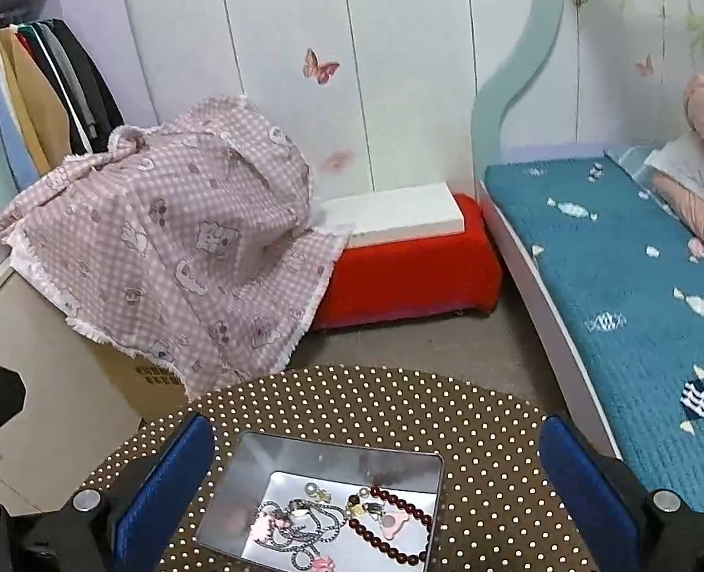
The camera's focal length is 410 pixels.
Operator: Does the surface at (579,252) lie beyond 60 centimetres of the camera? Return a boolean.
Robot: True
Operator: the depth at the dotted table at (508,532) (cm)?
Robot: About 23.2 centimetres
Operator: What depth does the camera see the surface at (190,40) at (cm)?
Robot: About 113.2 centimetres
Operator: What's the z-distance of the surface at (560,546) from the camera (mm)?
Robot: About 212 millimetres
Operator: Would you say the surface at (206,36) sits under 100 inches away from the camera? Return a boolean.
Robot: True
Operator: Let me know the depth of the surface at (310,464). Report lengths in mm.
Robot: About 278 millimetres
